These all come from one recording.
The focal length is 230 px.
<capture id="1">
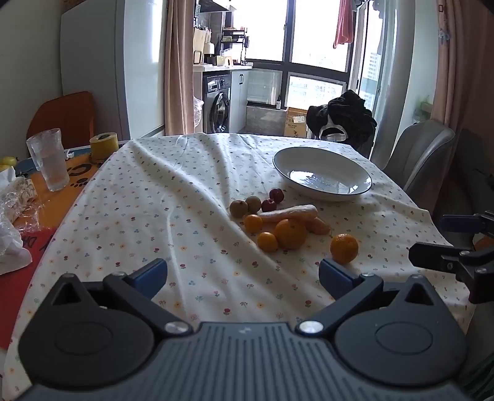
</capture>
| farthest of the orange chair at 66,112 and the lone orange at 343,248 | the orange chair |
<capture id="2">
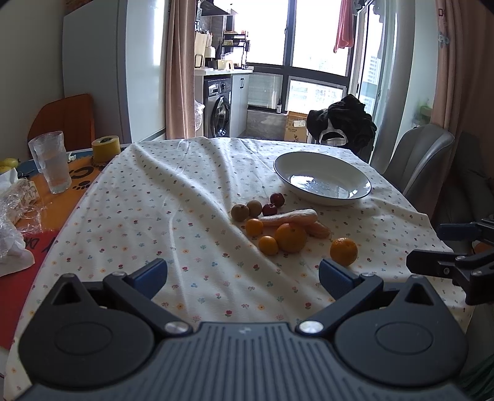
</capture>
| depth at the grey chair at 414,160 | 40 in |
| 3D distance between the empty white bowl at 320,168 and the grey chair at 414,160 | 37 in |
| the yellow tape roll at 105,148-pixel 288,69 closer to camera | the yellow tape roll at 105,148 |
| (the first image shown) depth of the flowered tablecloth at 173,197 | 15 in |
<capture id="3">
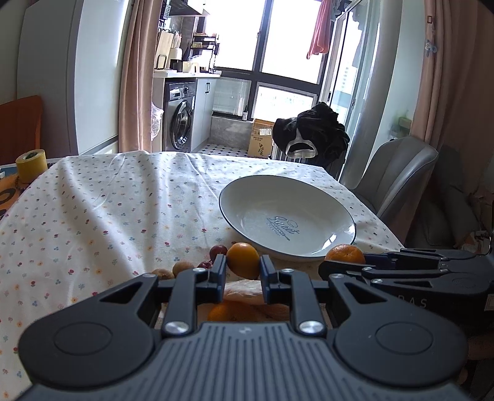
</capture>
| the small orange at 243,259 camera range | 6 in |
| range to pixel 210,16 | 83 in |
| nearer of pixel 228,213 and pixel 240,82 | pixel 228,213 |
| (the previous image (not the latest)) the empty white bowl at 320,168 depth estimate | 20 in |
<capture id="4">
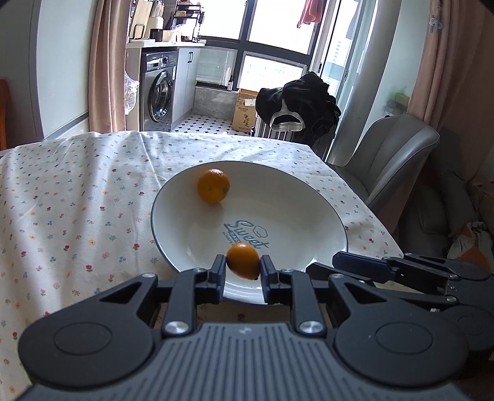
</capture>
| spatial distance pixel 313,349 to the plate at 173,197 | 9 in |
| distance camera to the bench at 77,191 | 10 in |
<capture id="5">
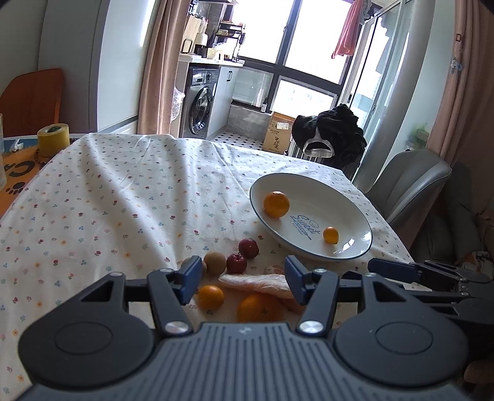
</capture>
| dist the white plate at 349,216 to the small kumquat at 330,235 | 3 in |
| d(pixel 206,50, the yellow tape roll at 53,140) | 70 in |
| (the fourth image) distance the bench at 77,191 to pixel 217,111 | 104 in |
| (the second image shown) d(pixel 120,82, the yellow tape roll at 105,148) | 23 in |
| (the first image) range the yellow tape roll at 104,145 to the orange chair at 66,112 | 28 in |
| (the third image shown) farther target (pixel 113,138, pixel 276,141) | pixel 276,141 |
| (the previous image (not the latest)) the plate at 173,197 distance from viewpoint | 9 in |
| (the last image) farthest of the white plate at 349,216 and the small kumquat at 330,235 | the white plate |
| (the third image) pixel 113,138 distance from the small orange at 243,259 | 47 in |
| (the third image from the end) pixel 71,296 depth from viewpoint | 7 in |
